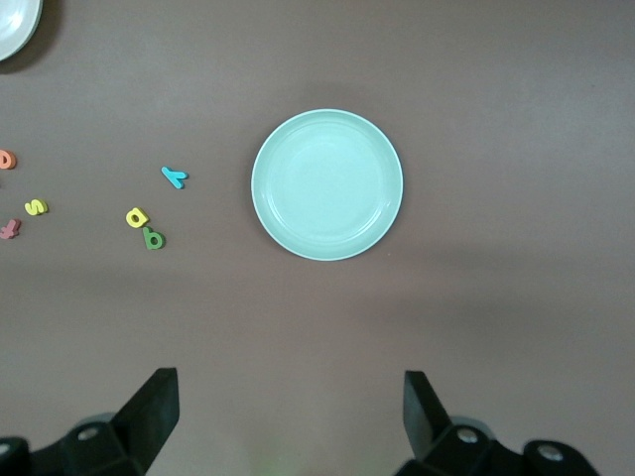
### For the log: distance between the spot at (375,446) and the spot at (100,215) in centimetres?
55.4 cm

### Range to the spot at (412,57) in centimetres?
49.1 cm

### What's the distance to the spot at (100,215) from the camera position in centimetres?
54.2 cm

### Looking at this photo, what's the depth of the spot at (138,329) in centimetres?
58.0 cm

